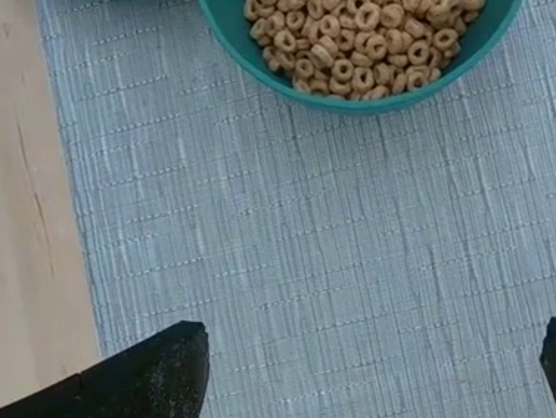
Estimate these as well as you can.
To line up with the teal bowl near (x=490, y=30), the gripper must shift right.
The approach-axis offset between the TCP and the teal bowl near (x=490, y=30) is 6in.
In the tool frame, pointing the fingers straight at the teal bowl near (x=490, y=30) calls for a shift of 2in right and 3in up.
